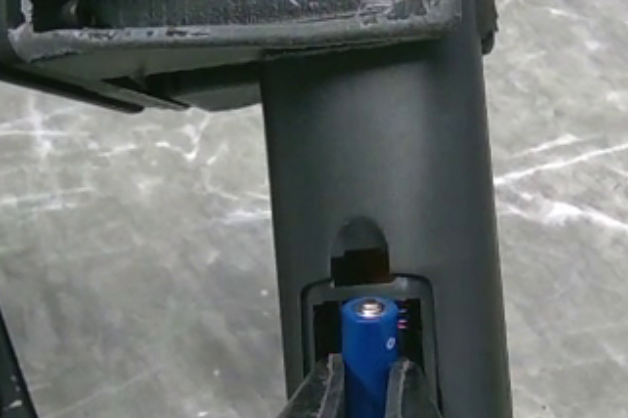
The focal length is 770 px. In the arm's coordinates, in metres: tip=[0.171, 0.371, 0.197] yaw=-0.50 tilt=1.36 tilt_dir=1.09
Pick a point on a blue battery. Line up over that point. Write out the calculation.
Blue battery: at (368, 344)
Spot straight below the gripper: (368, 380)
Gap right in the picture ≈ 0.001 m
Gap up in the picture ≈ 0.002 m
Picture right, in the arm's axes = (cos(yaw), sin(yaw)) = (cos(-0.50), sin(-0.50)) = (0.878, -0.479)
Picture up, in the arm's axes = (-sin(yaw), cos(yaw)) = (0.479, 0.878)
Move = gap right × picture right + gap up × picture up = 0.001 × (0.878, -0.479) + 0.002 × (0.479, 0.878) = (0.002, 0.001) m
Goal = tip + move = (0.171, 0.371) + (0.002, 0.001) = (0.173, 0.372) m
Length of the move = √(0.002² + 0.001²) = 0.002 m
Lined up to begin with (within 0.02 m)? 0.002 < 0.02, so yes
